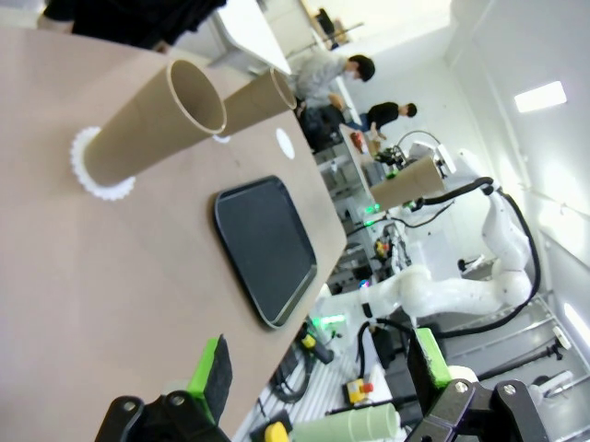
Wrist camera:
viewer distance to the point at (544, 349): 2965 mm
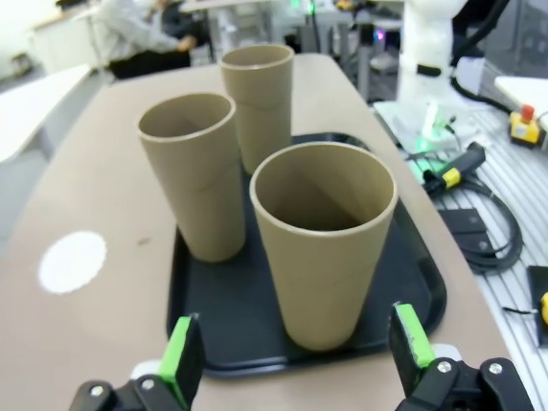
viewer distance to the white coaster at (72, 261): 378 mm
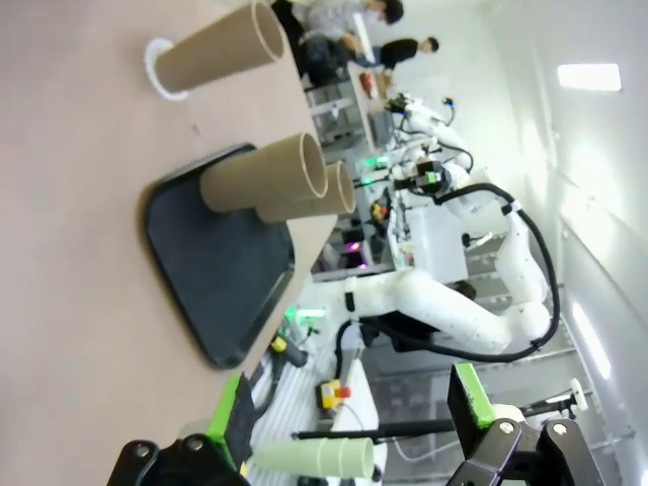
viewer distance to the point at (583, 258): 2989 mm
